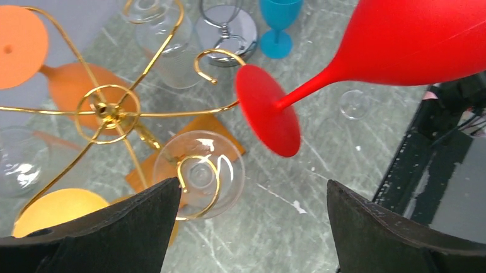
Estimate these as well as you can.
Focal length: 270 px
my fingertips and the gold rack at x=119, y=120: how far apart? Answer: Approx. 164 millimeters
